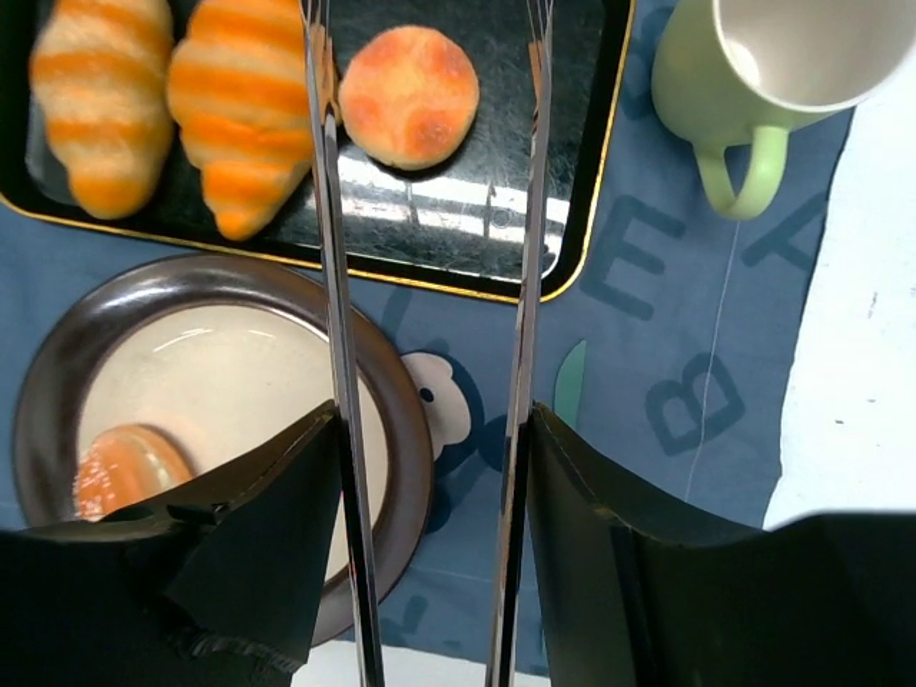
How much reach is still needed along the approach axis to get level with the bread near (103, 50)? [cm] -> 19.2 cm
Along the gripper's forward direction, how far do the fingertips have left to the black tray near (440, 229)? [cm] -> 16.1 cm
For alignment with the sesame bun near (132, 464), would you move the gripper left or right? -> left
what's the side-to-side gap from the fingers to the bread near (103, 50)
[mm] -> left: 162 mm
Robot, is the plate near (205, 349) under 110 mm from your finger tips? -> no
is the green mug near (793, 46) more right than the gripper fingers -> yes
